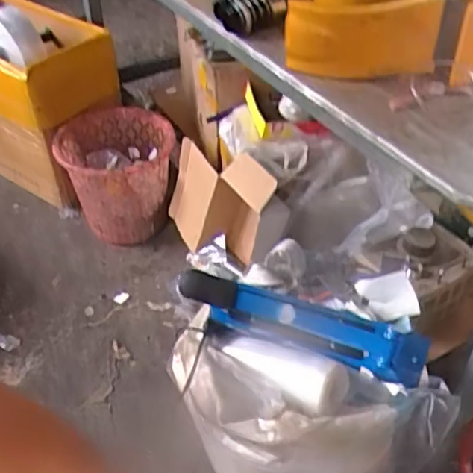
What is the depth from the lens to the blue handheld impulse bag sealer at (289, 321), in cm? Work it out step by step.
Edges: (178, 280), (424, 365)
True size across the view ~ 33.6 cm
Apparent size = sqrt((424 - 178)**2 + (365 - 280)**2) = 260 px
Focal length ~ 580 px
Depth = focal length * true size / apparent size = 580 * 33.6 / 260 = 75.0 cm
